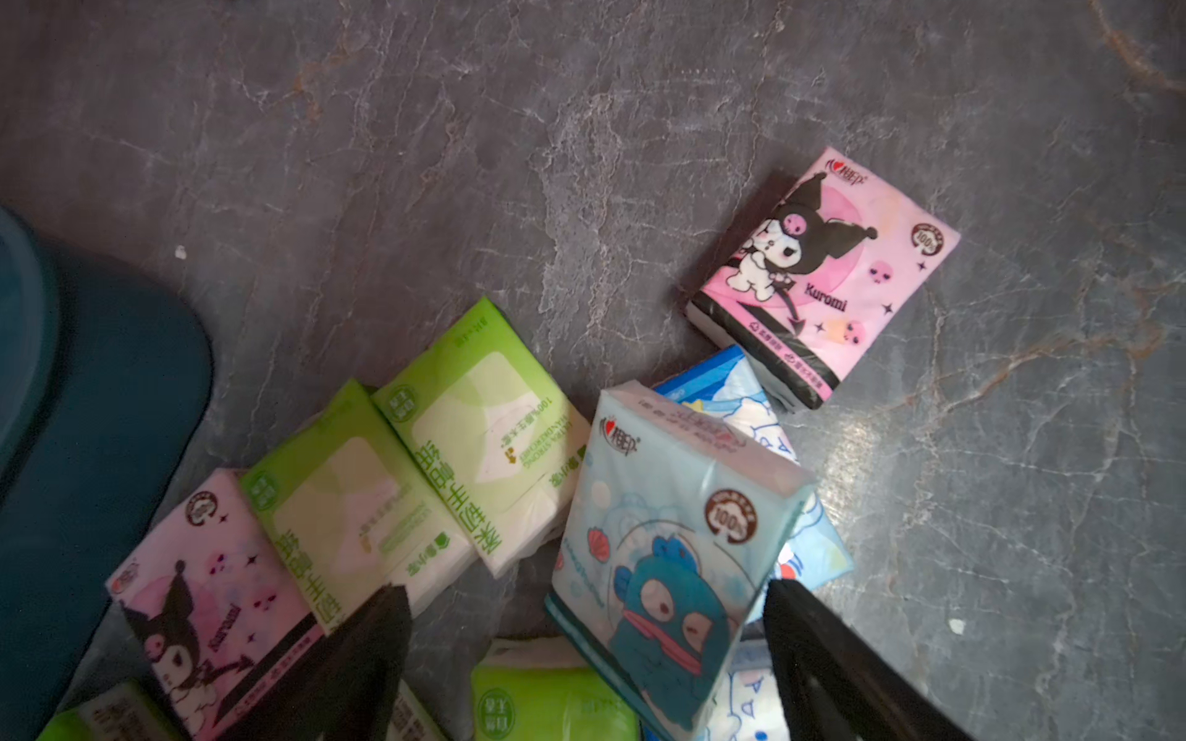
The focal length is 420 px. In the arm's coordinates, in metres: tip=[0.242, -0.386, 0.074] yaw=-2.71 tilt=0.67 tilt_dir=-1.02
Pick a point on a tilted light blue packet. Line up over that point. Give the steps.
Tilted light blue packet: pixel (666, 544)
Spot straight below the gripper: (595, 578)
Gap right in the image ≈ 0.018 m
Gap up in the image ≈ 0.010 m
Image right, in the arm's axes = (cos(yaw), sin(yaw)) = (cos(-2.71), sin(-2.71)) = (-0.908, -0.418)
Image up, in the arm's axes = (-sin(yaw), cos(yaw)) = (0.418, -0.908)
Move = gap right × image right + gap up × image up = 0.018 × (-0.908, -0.418) + 0.010 × (0.418, -0.908) = (-0.012, -0.017) m
New position = tip + move = (0.242, -0.386) + (-0.012, -0.017) = (0.230, -0.403) m
Length of the move = √((-0.012)² + (-0.017)²) = 0.021 m
Lined up before the move (within 0.02 m)? 0.021 ≥ 0.02, so no
